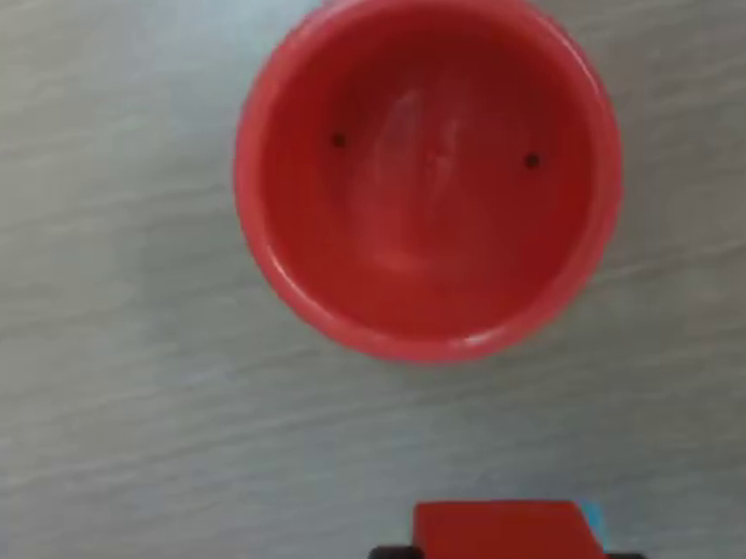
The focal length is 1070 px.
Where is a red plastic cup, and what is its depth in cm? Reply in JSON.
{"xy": [427, 154], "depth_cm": 33.3}
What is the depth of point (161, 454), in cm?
37.7
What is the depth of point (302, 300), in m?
0.28
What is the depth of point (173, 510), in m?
0.38
